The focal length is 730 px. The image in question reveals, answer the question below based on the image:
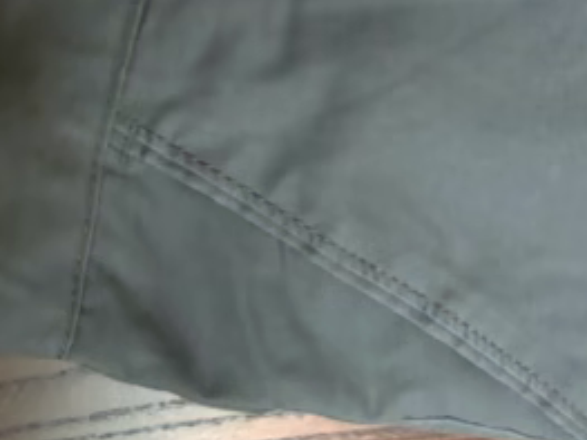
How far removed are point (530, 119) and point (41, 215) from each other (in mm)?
114

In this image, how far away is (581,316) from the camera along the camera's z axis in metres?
0.19

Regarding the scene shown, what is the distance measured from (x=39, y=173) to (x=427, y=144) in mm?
88

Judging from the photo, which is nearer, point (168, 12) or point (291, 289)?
point (168, 12)

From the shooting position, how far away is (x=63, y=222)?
161 millimetres

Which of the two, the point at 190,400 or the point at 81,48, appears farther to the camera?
the point at 190,400

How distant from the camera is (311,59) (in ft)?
0.53

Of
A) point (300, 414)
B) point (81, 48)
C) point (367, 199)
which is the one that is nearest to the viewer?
point (81, 48)

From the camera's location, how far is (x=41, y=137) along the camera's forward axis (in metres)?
0.15

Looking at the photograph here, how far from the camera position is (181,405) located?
0.18 meters

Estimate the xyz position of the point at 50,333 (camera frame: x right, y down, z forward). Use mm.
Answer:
(-58, 27, 169)

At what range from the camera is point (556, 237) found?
184 mm

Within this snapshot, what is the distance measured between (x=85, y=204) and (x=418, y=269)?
80 mm

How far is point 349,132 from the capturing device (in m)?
0.17

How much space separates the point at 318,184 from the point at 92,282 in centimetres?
5.7

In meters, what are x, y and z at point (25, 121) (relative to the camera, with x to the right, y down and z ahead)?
(-0.057, -0.021, 0.152)

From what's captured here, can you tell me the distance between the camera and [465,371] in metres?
0.18

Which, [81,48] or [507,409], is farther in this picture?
[507,409]

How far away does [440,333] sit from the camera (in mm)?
183

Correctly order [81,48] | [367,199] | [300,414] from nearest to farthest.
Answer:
1. [81,48]
2. [367,199]
3. [300,414]

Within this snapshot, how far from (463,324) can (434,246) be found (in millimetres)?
22

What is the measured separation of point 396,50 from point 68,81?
7.1 centimetres

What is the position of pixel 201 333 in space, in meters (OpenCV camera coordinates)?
(-0.022, 0.027, 0.172)
